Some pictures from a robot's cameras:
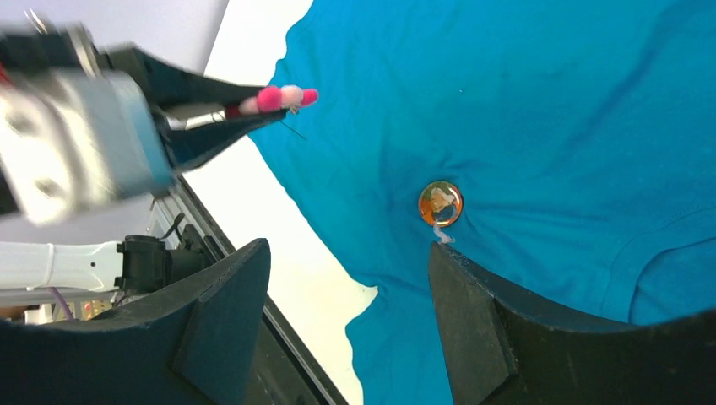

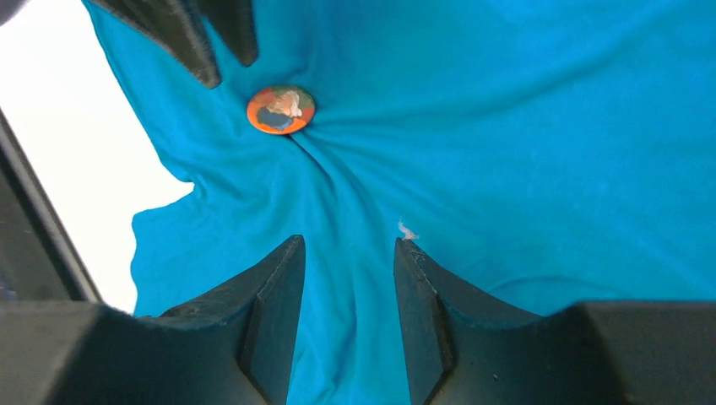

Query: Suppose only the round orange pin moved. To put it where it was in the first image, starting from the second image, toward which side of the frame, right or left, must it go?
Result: right
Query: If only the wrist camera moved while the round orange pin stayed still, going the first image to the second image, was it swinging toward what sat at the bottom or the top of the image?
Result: the bottom
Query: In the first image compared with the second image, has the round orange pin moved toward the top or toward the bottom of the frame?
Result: toward the bottom
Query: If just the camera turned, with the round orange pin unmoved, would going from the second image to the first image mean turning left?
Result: yes
